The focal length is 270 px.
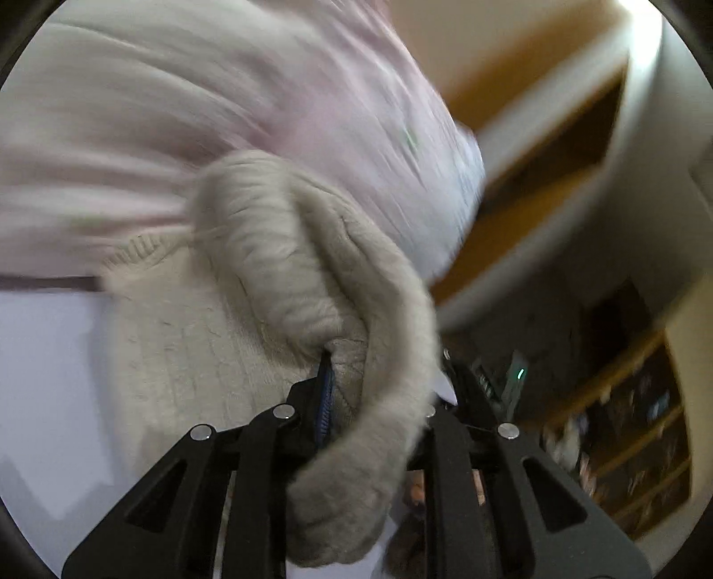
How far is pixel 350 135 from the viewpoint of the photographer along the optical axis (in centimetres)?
24.1

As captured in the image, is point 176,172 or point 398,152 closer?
point 176,172

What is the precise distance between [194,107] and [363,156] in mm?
169

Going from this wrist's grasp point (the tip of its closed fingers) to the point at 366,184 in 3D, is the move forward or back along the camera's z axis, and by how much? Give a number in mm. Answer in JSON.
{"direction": "forward", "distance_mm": 140}

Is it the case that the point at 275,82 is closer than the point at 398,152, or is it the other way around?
the point at 275,82

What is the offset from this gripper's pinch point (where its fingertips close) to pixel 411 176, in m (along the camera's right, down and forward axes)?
(0.066, -0.163, 0.155)

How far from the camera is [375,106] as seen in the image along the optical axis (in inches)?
9.19

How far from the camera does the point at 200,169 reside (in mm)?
197

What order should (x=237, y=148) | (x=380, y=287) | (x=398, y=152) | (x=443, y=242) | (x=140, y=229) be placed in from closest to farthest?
(x=380, y=287)
(x=140, y=229)
(x=237, y=148)
(x=398, y=152)
(x=443, y=242)

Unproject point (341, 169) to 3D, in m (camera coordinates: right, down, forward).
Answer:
(-0.011, -0.121, 0.254)

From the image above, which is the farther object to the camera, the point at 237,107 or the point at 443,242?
the point at 443,242

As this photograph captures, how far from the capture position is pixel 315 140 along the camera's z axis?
0.778 feet

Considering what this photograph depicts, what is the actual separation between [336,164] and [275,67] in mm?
116

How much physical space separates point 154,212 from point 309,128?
16.3 centimetres

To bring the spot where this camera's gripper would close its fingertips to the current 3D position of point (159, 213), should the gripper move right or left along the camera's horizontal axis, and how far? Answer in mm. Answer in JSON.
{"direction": "left", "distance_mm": 161}

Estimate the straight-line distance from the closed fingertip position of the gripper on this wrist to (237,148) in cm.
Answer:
21.5

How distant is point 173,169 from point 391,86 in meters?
0.23

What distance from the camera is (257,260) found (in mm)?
125

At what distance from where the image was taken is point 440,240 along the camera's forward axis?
0.37 meters

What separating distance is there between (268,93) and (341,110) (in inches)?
2.93

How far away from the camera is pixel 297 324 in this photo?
0.12m

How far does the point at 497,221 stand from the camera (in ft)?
5.37

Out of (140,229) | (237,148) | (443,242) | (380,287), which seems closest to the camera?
(380,287)

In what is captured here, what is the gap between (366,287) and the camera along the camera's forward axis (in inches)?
4.48

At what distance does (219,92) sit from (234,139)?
5.4cm

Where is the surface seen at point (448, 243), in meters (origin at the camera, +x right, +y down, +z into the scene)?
(0.142, -0.071, 0.389)

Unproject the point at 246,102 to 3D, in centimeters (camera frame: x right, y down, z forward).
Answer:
(-9.2, -16.3, 18.4)
